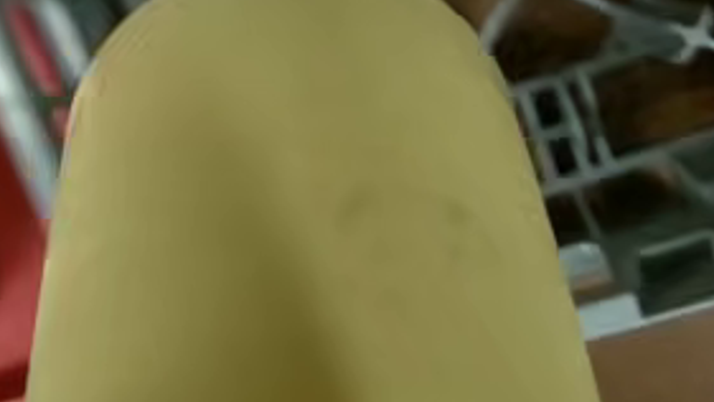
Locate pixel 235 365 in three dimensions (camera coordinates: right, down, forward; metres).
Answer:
(-0.011, 0.014, 0.072)

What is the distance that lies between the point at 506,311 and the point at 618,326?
13.6 centimetres

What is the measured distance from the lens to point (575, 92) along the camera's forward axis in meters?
0.28

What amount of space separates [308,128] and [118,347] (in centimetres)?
2.9

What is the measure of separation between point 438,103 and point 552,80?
19.3 centimetres

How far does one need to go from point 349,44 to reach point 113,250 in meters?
0.04

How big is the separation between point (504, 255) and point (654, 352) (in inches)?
10.10

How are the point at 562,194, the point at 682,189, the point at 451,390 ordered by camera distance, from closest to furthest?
the point at 451,390 < the point at 682,189 < the point at 562,194

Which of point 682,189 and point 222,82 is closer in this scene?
point 222,82

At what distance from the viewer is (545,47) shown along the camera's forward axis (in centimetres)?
28.2

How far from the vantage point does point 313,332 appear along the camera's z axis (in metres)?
0.07

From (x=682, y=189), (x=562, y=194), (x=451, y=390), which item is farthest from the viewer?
(x=562, y=194)

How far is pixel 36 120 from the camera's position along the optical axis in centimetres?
20.9

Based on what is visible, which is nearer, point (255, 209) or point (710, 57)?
point (255, 209)

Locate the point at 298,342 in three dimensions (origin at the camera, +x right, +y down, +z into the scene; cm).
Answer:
(-0.5, 1.2, 7.3)

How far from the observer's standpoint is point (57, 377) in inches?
3.10

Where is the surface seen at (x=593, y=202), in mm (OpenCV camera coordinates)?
(80, 0, 286)

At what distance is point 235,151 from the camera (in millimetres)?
84

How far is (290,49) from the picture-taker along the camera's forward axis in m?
0.09

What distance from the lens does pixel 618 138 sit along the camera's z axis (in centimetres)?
28.7

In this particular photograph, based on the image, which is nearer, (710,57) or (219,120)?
(219,120)

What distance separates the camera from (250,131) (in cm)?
8.6
